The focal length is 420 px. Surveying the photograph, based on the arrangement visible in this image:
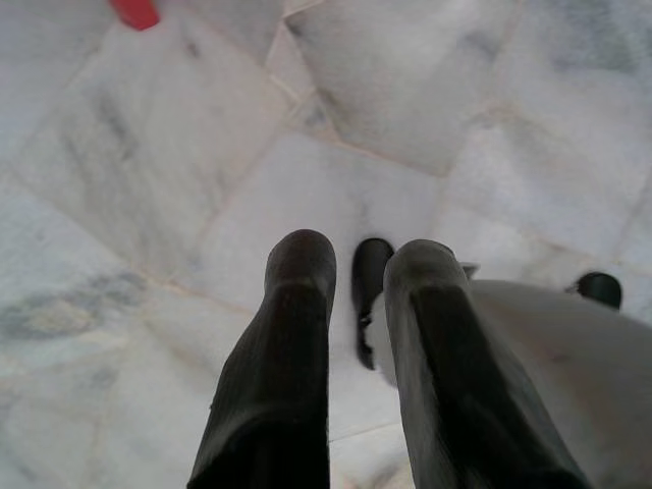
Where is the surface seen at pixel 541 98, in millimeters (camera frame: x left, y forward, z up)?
(-319, 621, 221)

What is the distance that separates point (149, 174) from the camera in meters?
0.653

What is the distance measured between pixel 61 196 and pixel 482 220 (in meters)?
0.667

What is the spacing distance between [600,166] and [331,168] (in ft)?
1.337

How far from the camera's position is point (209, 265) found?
0.652 metres

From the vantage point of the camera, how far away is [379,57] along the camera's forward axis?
0.626 meters

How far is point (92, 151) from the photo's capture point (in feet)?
2.157

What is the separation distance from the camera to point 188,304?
656 mm

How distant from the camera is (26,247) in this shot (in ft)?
2.193

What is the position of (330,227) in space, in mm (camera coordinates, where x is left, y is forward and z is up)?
(-1, 639, 26)

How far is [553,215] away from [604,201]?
79mm

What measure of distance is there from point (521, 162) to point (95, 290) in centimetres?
69.8

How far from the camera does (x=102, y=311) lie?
0.664m

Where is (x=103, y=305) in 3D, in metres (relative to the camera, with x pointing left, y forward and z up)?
(0.364, 0.664, -0.097)

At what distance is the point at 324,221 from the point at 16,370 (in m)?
0.562

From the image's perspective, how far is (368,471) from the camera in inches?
25.86

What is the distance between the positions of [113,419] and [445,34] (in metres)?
0.801

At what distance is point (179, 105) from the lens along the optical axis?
64.5 cm
